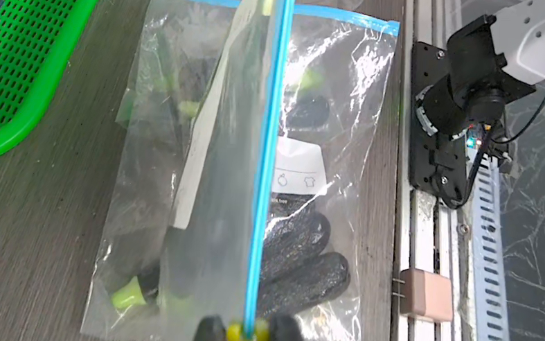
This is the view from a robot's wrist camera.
Quick one: point <334, 82> or point <502, 170>, which is farther out from the camera? Use a full sentence.
Between point <334, 82> and point <502, 170>, the one that lies farther from the camera is point <502, 170>.
Is the distance from the camera to point <248, 195> smaller than the distance from the camera to point <418, 283>?
yes
Let me know the depth of point <315, 236>. Use a full sentence.
In camera coordinates, point <315, 236> has a depth of 45.0 cm.
Find the real distance, not the image one, between point <248, 195> and point <334, 82>. Use a full sentence.
The actual distance between point <248, 195> and point <334, 82> is close to 39.4 cm.
I'm checking: point <16, 57> further than 100 cm from the camera?
no
